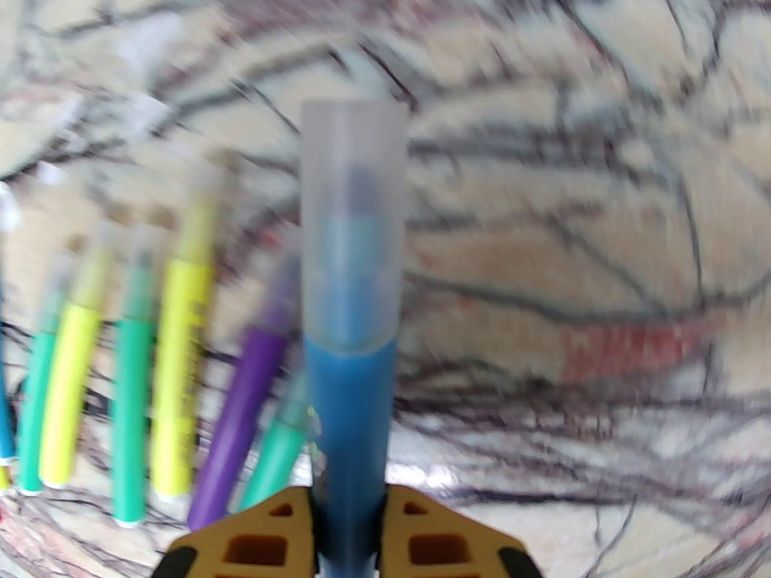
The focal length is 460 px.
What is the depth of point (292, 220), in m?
0.16
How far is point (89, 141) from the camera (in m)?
0.17
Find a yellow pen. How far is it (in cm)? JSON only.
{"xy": [181, 318], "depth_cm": 14.9}
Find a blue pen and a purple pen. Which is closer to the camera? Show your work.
Blue pen: at (355, 143), depth ≈ 5.9 cm
Purple pen: at (265, 344), depth ≈ 14.7 cm
Comparison: 5.9 < 14.7
Answer: blue pen
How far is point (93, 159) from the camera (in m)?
0.17
